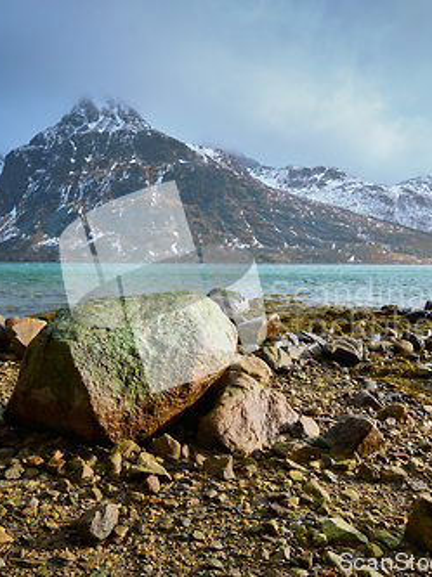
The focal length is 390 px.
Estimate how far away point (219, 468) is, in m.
4.02
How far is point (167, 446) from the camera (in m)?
4.19
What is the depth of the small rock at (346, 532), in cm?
314.3
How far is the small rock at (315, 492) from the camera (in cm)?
377.1
